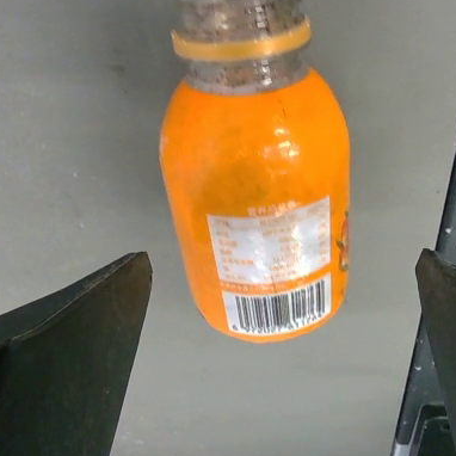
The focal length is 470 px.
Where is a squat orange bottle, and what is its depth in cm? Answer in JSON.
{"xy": [254, 136], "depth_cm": 12.9}
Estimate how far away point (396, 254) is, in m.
0.22
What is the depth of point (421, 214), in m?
0.21
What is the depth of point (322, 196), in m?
0.14
